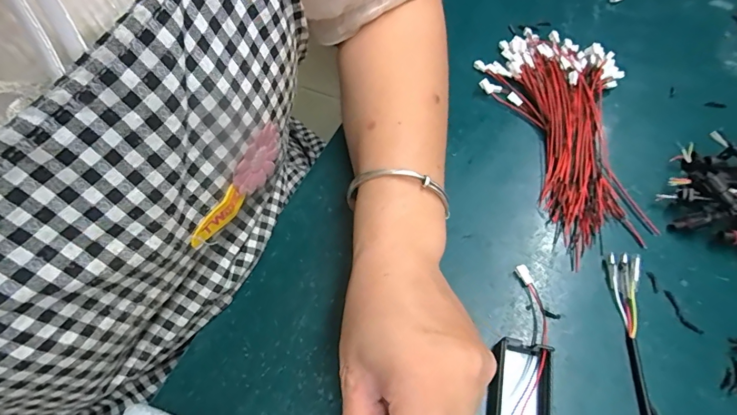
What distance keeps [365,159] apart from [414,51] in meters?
0.085

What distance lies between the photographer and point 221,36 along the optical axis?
168mm

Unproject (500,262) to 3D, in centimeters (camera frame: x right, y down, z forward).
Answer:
(9.1, 3.8, 27.8)

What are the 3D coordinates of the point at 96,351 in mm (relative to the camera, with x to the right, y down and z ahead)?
(-120, 63, 177)

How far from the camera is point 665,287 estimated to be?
26.5cm

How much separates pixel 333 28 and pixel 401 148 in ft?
0.340

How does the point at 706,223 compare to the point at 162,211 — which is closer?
the point at 162,211

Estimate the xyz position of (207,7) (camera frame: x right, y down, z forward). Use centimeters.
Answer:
(-6.4, -8.0, 16.0)

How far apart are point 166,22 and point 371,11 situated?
0.533 ft

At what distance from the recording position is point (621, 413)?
22.8 cm

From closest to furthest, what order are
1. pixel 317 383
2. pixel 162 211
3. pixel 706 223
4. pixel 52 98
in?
pixel 52 98
pixel 162 211
pixel 317 383
pixel 706 223

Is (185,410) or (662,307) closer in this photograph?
(185,410)

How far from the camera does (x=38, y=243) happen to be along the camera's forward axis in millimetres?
143

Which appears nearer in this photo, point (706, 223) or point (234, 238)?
point (234, 238)

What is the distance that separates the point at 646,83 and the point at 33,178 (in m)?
0.436

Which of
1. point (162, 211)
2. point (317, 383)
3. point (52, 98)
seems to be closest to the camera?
point (52, 98)

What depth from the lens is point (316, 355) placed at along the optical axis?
0.814 ft

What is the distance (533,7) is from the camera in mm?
421

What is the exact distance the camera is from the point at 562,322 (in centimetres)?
25.4

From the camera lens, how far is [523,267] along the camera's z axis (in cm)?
26.8

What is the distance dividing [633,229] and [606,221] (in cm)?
1.9

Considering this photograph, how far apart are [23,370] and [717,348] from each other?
1.163 ft

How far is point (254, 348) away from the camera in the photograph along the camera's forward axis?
24.9 centimetres
